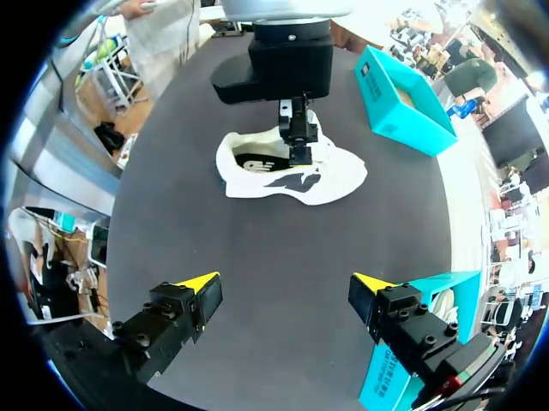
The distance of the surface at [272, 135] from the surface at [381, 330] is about 290 millimetres.
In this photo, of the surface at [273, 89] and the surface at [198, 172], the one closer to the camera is the surface at [273, 89].
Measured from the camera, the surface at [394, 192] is 403 millimetres away.
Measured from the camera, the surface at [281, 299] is 305 millimetres away.
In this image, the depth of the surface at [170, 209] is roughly 308 millimetres.
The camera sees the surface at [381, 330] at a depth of 63 millimetres.
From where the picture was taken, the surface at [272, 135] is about 280 millimetres away.
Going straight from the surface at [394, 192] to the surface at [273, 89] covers 398 millimetres.
